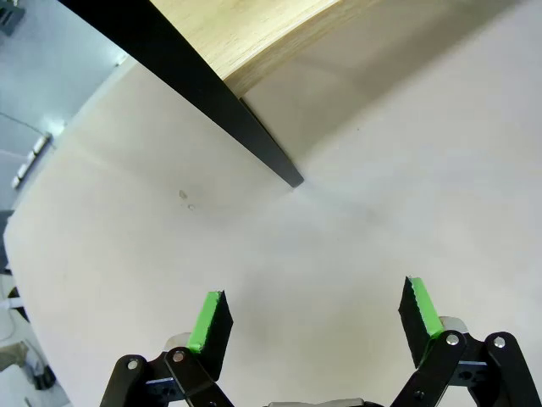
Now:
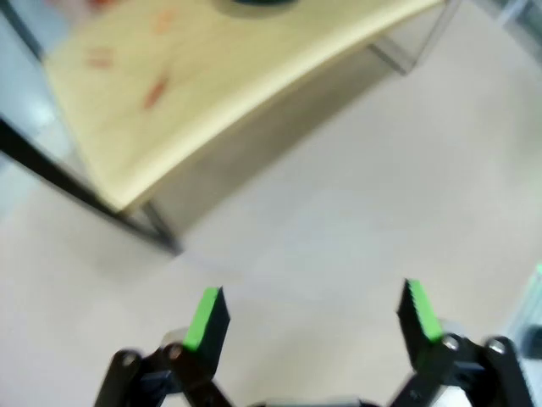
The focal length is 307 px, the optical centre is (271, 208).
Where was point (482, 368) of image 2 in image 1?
on the gripper
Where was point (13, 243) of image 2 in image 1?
[73, 171]
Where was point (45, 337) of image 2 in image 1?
[103, 287]
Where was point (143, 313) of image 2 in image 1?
[237, 266]
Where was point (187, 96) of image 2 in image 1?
out of view
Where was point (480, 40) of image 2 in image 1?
out of view
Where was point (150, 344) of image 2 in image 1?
[242, 309]
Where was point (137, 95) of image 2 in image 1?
out of view
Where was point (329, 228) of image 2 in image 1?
[497, 171]
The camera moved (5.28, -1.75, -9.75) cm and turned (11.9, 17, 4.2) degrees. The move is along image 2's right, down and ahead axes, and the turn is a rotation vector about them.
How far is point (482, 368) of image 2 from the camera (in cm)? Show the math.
Match in image 1: it moves with the camera, so can't triangulate
Estimated depth ≈ 7.5 cm
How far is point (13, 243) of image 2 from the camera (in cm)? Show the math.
Match in image 1: (73, 171)
Lens distortion: too large to triangulate
Estimated depth ≈ 32.2 cm
